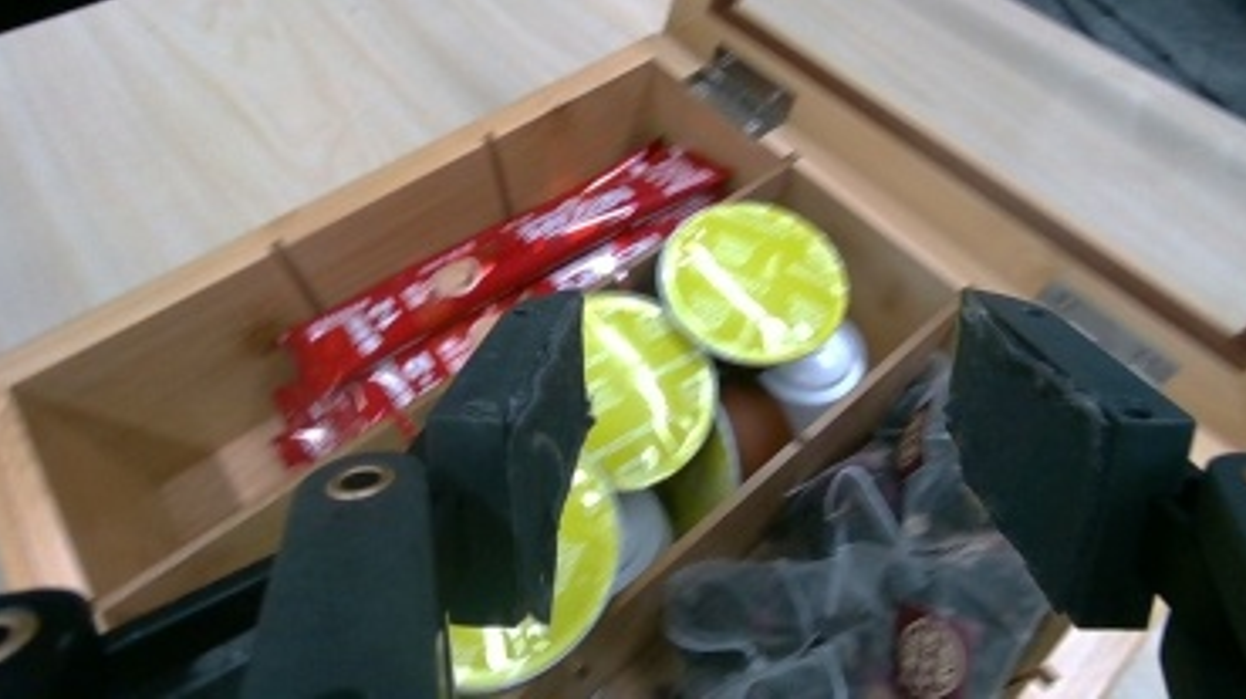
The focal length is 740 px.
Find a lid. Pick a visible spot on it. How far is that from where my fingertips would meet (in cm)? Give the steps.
Where the fingertips would meet: pixel (762, 336), depth ≈ 11.2 cm
Lid: pixel (650, 369), depth ≈ 19.2 cm
Ahead = object depth − fingertip depth = 19.2 − 11.2 = 8.0 cm
Right of the fingertips ≈ -2.3 cm
Down from the fingertips ≈ 1.4 cm
Total distance = √(ahead² + right² + down²) = √(8.0² + (-2.3)² + 1.4²) = 8.4 cm
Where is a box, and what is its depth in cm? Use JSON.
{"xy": [140, 487], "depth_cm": 21.4}
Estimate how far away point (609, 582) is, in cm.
15.0
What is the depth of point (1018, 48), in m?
0.40
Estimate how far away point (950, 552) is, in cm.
17.5
